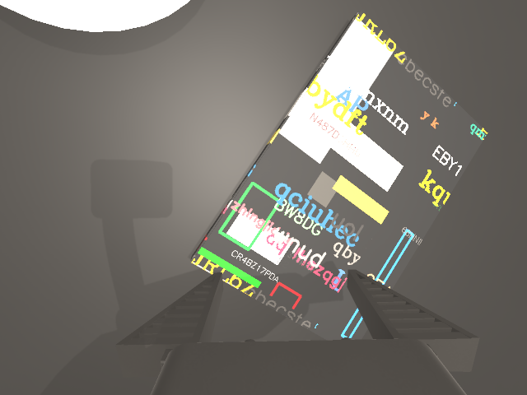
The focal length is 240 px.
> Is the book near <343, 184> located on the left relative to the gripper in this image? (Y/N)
N
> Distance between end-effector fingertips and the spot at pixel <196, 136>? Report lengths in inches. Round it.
~4 in
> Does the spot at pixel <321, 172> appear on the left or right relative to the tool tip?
Right
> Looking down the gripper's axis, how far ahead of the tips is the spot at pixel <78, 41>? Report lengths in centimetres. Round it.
~3 cm
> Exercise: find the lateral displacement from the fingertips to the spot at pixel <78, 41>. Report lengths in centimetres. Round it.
12 cm left
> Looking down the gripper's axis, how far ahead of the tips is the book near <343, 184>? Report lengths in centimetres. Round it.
~3 cm
